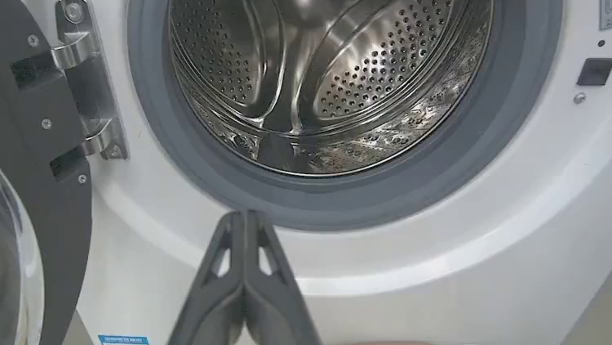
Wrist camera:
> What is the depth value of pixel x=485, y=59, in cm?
37.3 centimetres
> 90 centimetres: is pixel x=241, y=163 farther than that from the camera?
no
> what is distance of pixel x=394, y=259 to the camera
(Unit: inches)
17.5 inches
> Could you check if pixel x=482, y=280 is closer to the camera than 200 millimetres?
no
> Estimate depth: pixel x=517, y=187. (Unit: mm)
400 millimetres
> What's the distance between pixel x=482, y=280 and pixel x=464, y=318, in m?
0.066 metres
